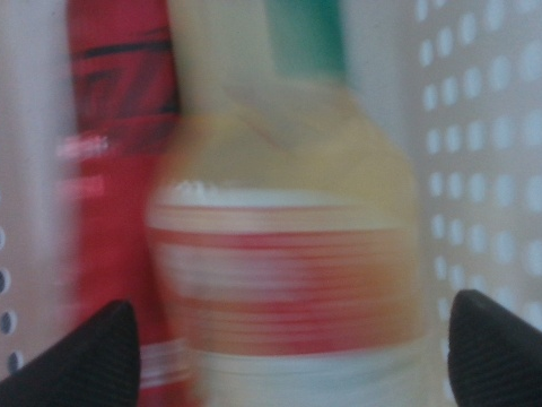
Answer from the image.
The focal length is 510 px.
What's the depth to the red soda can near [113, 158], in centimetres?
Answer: 16.0 centimetres
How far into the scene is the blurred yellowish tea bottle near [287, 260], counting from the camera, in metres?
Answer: 0.167 metres
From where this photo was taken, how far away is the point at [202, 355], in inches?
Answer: 6.6 inches
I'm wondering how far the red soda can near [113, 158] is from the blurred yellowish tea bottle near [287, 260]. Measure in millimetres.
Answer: 64 millimetres
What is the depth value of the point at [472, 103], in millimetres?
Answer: 164 millimetres
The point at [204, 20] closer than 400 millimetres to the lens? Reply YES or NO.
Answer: YES
